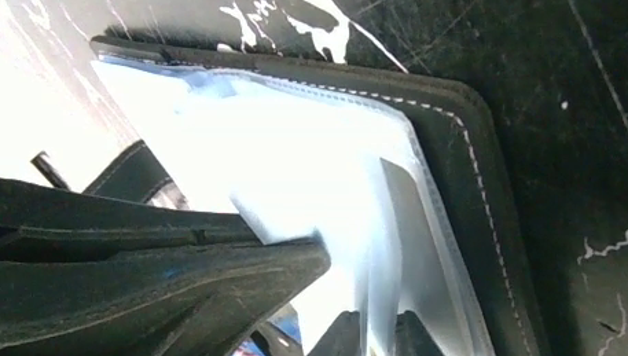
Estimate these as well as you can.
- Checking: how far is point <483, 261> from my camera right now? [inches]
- 4.3 in
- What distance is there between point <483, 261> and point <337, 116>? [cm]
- 3.9 cm
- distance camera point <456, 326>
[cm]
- 13.2 cm
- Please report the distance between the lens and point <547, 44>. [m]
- 0.072 m
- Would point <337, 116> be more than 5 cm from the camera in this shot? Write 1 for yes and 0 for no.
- 1
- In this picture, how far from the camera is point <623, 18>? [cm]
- 6.2 cm
